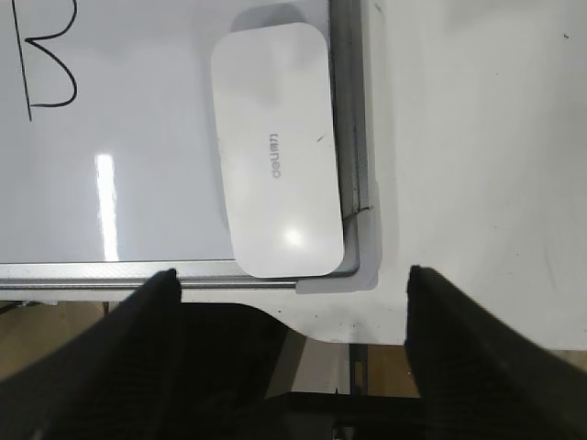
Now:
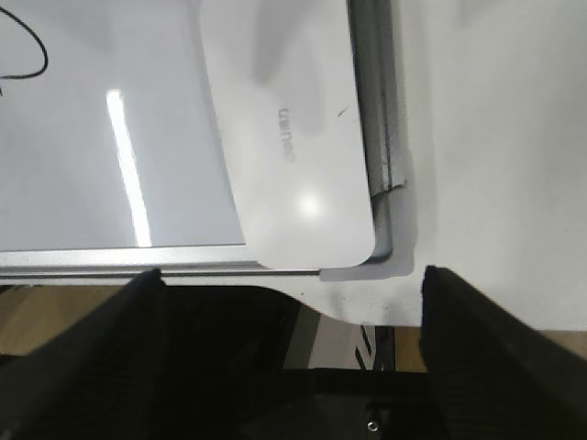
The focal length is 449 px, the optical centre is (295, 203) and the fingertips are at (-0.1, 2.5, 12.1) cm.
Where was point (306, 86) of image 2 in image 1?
[293, 116]
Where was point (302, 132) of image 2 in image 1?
[288, 153]
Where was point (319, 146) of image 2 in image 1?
[301, 165]
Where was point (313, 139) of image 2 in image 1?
[297, 160]
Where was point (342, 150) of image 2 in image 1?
[319, 169]
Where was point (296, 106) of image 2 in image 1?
[284, 131]
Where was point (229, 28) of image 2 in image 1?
[234, 67]
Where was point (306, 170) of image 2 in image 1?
[289, 186]
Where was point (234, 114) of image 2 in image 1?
[232, 137]
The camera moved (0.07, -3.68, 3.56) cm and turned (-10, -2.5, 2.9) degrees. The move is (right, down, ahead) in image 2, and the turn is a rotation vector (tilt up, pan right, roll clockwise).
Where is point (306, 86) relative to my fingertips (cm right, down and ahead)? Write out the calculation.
Same point in image 1: (293, 116)
Lens distortion: small
With the camera's turn undone = (293, 116) rotated by (10, 2.5, -2.9) degrees = (306, 31)
Shift in y = 31 - 86 = -55 px
Pixels from centre = 31 - 203 = -172 px
Depth = (focal length × move down - pixels from centre × move ahead) / shift = (449 × (-3.68) - (-172) × 3.56) / (-55) = (-1652.32 - (-612.32)) / (-55) = -1040 / (-55) = 18.9 cm
Right of the camera = (x - centre x) × depth / focal length = (306 - 295) × 18.9 / 449 = 0.5 cm
Down from the camera = (y - centre y) × depth / focal length = (86 - 203) × 18.9 / 449 = -4.9 cm
From the fingertips = (right, down, depth) - fingertips = (0.5, -4.9, 18.9) - (-0.1, 2.5, 12.1) = (0.6, -7.4, 6.8) cm
Would the fingertips close on that exact spot? no
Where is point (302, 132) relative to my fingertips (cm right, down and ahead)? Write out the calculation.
Same point in image 1: (288, 153)
Lens distortion: small
With the camera's turn undone = (288, 153) rotated by (10, 2.5, -2.9) degrees = (303, 71)
Shift in y = 71 - 132 = -61 px
Pixels from centre = 71 - 203 = -132 px
Depth = (focal length × move down - pixels from centre × move ahead) / shift = (449 × (-3.68) - (-132) × 3.56) / (-61) = (-1652.32 - (-469.92)) / (-61) = -1182.4 / (-61) = 19.4 cm
Right of the camera = (x - centre x) × depth / focal length = (302 - 295) × 19.4 / 449 = 0.3 cm
Down from the camera = (y - centre y) × depth / focal length = (132 - 203) × 19.4 / 449 = -3.1 cm
From the fingertips = (right, down, depth) - fingertips = (0.3, -3.1, 19.4) - (-0.1, 2.5, 12.1) = (0.4, -5.6, 7.3) cm
Would the fingertips close on that exact spot? no
